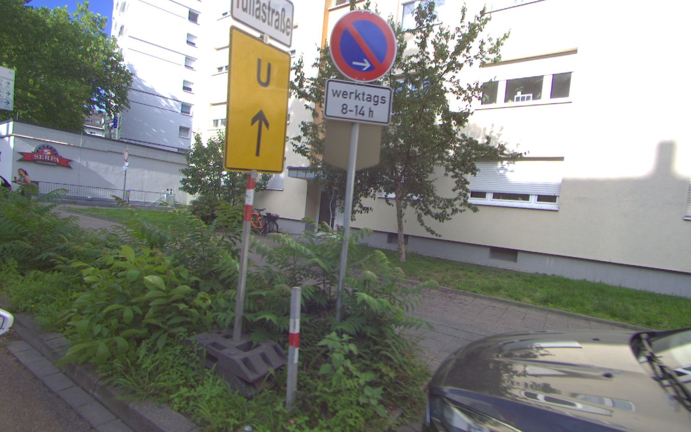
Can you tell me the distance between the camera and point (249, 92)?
7.85 ft

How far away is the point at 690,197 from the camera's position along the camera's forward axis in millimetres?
8000

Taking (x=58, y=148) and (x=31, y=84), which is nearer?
(x=58, y=148)

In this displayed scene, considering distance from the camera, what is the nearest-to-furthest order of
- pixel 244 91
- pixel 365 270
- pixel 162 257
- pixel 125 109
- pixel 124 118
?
pixel 244 91, pixel 162 257, pixel 365 270, pixel 125 109, pixel 124 118

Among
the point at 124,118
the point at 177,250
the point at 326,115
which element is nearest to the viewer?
the point at 326,115

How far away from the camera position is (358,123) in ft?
10.2

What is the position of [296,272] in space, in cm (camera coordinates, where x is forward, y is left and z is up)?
(759, 108, -96)

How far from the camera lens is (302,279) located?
6.83 m

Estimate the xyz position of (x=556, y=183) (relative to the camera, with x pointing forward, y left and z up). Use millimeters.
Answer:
(9611, -5671, 1111)

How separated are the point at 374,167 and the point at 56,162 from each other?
89.4ft

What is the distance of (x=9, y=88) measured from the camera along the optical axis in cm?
878

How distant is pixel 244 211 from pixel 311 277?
9.23 m

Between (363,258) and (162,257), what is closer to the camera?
(162,257)

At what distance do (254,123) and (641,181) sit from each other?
383 inches

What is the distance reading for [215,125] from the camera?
19.0 meters

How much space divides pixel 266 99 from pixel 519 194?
979cm

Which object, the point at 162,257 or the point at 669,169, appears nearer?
the point at 162,257

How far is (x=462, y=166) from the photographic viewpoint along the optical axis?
664 centimetres

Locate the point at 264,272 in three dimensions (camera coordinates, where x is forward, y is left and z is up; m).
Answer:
(7.20, 1.67, -0.92)

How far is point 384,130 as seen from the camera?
3.09 m

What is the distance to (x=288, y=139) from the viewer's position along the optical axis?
9.13 feet

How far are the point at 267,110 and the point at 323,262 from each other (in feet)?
21.4

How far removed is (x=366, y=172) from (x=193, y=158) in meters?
13.7
